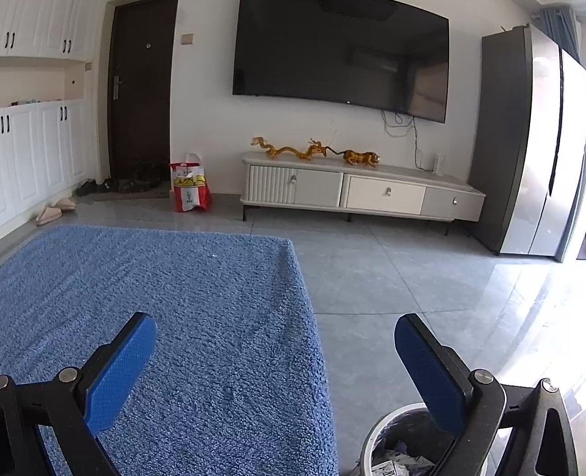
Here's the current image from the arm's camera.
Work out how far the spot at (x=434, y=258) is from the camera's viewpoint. 155.9 cm
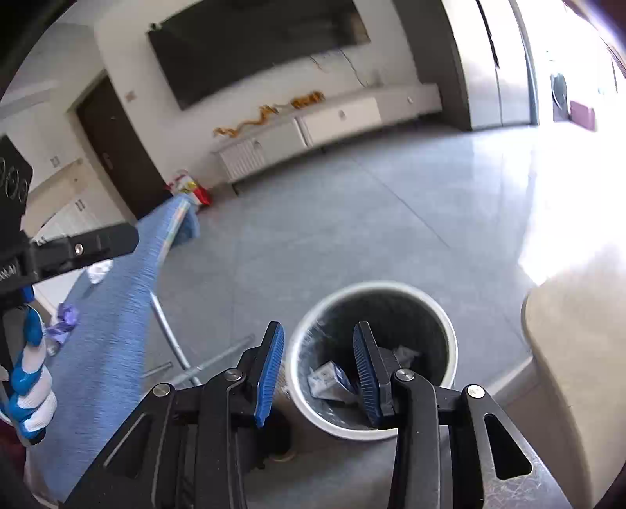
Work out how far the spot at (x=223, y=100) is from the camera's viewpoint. 141.3 cm
